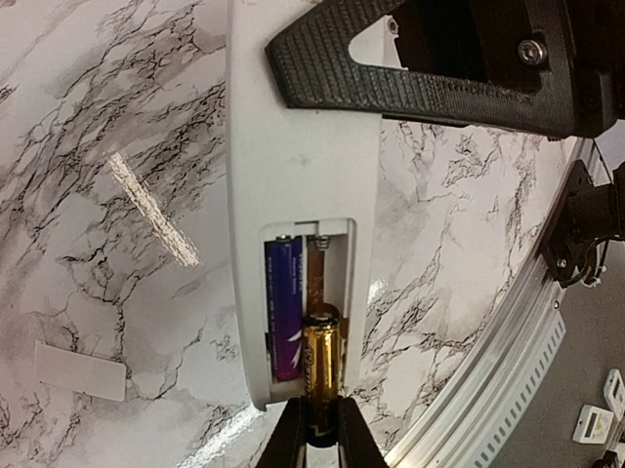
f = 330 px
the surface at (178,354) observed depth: 17 centimetres
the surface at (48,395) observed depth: 14 centimetres
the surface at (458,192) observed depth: 26 centimetres
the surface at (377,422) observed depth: 21 centimetres
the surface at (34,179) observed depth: 15 centimetres
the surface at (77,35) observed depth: 16 centimetres
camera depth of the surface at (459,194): 26 centimetres
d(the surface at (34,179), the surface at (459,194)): 32 centimetres
